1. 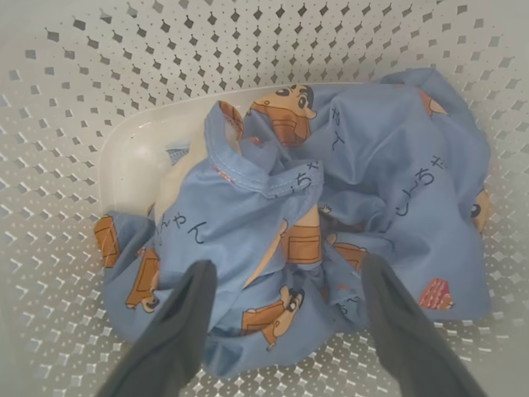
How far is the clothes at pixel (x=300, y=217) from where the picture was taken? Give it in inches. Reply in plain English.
Seen from the camera, the clothes at pixel (x=300, y=217) lie at a depth of 7.6 inches.
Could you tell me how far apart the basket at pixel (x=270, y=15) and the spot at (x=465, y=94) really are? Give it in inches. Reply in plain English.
A string stretched from the basket at pixel (x=270, y=15) to the spot at (x=465, y=94) would measure 5.0 inches.
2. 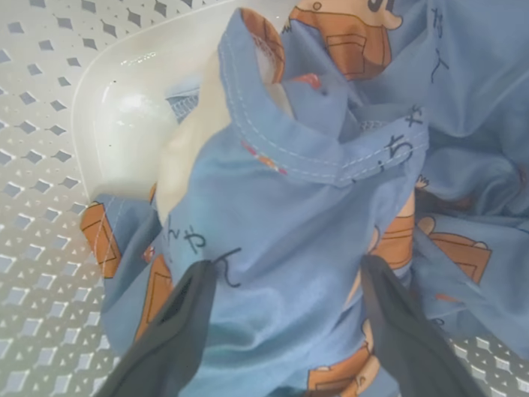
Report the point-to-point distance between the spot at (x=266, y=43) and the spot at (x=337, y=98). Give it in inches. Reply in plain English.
A string stretched from the spot at (x=266, y=43) to the spot at (x=337, y=98) would measure 1.0 inches.
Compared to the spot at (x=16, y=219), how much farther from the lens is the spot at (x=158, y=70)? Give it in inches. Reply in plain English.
The depth of the spot at (x=158, y=70) exceeds that of the spot at (x=16, y=219) by 1.4 inches.
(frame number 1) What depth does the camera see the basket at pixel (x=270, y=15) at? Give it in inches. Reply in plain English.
Along the camera's viewing axis, the basket at pixel (x=270, y=15) is 7.7 inches out.
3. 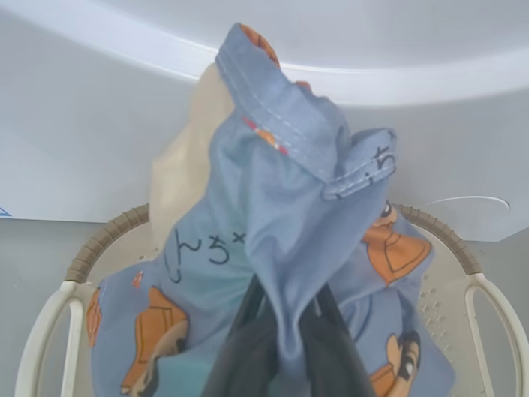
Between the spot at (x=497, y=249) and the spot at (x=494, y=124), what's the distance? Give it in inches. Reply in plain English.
The segment joining the spot at (x=497, y=249) and the spot at (x=494, y=124) has a length of 10.4 inches.
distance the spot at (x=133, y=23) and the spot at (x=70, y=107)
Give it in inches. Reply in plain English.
As the crow flies, the spot at (x=133, y=23) to the spot at (x=70, y=107) is 2.5 inches.
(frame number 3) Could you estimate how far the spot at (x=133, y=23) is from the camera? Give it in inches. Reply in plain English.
The depth of the spot at (x=133, y=23) is 6.6 inches.
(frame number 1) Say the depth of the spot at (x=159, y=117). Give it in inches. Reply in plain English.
The camera is separated from the spot at (x=159, y=117) by 10.1 inches.
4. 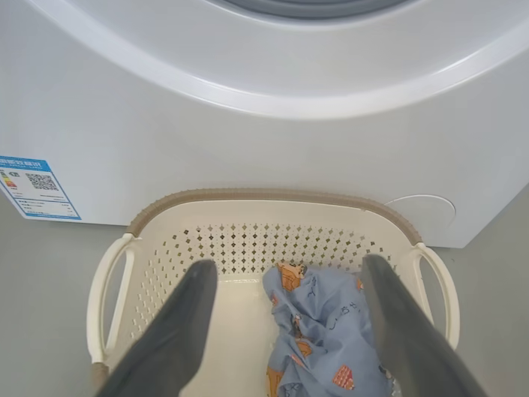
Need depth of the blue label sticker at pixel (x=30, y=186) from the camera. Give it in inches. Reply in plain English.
Along the camera's viewing axis, the blue label sticker at pixel (x=30, y=186) is 16.0 inches out.
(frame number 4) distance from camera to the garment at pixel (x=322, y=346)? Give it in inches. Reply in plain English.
The garment at pixel (x=322, y=346) appears at a camera distance of 13.9 inches.
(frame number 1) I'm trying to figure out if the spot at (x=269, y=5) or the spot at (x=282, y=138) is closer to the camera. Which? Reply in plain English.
Of the spot at (x=269, y=5) and the spot at (x=282, y=138), nearest the camera position is the spot at (x=269, y=5).
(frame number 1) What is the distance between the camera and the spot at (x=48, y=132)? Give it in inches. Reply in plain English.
The range from the camera to the spot at (x=48, y=132) is 7.7 inches.
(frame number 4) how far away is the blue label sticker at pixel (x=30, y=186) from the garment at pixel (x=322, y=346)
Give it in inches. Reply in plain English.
The 3D distance between the garment at pixel (x=322, y=346) and the blue label sticker at pixel (x=30, y=186) comes to 13.5 inches.
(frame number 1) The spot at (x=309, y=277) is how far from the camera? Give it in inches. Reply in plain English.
The distance from the camera to the spot at (x=309, y=277) is 8.1 inches.
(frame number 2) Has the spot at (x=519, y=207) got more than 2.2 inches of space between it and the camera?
yes
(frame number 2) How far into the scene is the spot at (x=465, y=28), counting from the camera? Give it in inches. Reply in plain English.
The estimated depth of the spot at (x=465, y=28) from the camera is 4.6 inches.
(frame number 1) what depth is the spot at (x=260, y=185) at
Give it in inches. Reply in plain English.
Judging by eye, the spot at (x=260, y=185) is 6.9 inches from the camera.
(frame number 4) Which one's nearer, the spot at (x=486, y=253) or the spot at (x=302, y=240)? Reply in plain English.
Out of the spot at (x=486, y=253) and the spot at (x=302, y=240), closest to the camera is the spot at (x=302, y=240).
